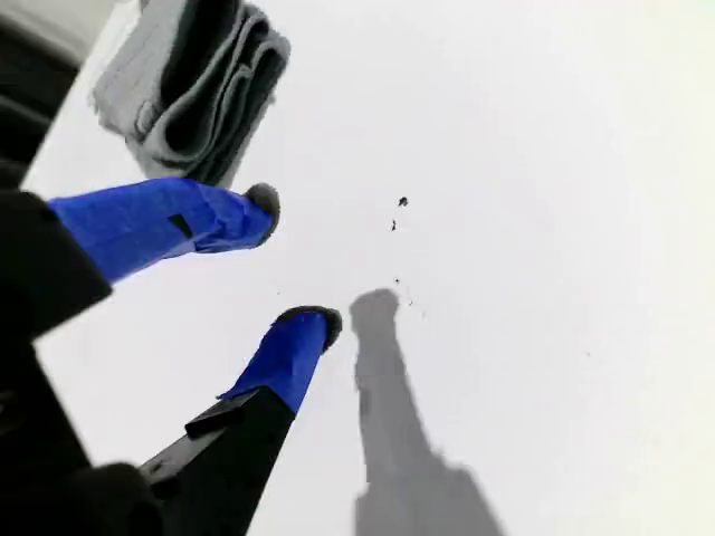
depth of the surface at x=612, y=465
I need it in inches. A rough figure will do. The camera is 4 in from the surface at x=612, y=465.
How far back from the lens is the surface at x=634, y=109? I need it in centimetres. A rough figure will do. The camera is 12 cm from the surface at x=634, y=109.
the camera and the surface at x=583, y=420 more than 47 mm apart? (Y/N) Y
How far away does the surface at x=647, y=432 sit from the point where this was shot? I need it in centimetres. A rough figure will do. Close to 10 cm.
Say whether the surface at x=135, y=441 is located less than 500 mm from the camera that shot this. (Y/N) Y
